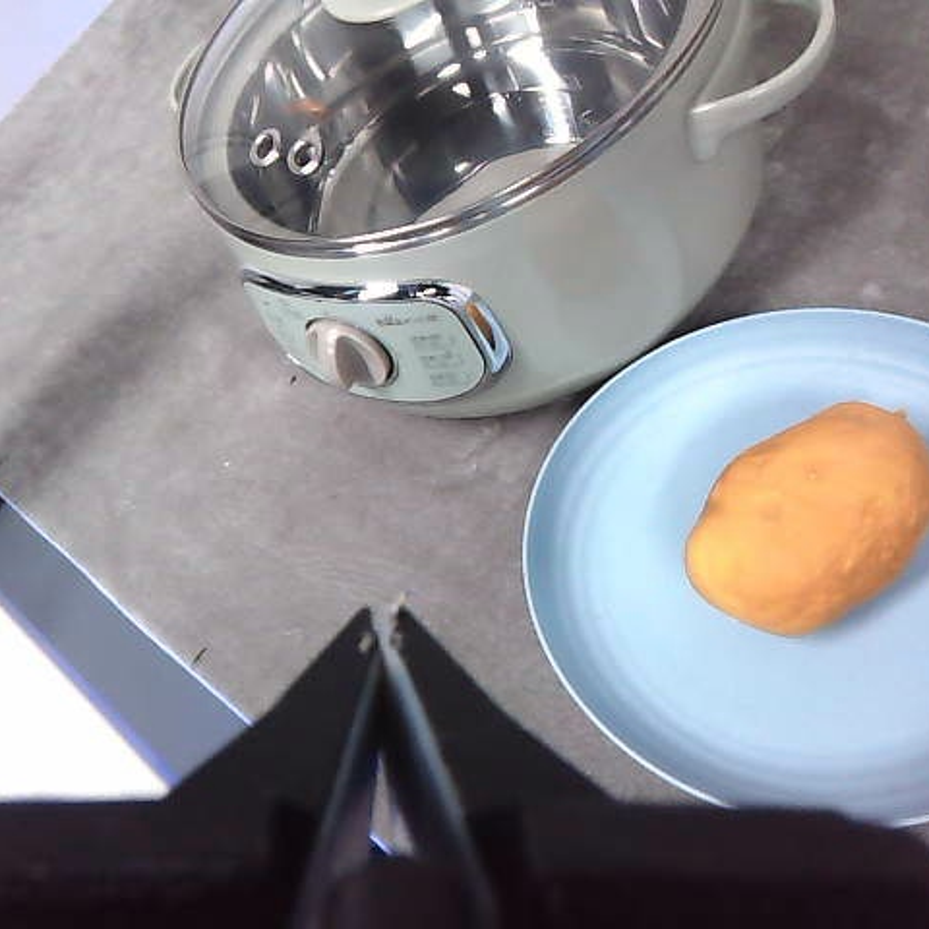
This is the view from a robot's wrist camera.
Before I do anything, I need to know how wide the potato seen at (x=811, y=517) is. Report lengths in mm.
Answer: Just about 62 mm.
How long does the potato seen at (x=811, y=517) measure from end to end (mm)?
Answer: I'd guess 89 mm.
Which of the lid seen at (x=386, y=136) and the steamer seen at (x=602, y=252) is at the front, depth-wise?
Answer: The steamer is in front.
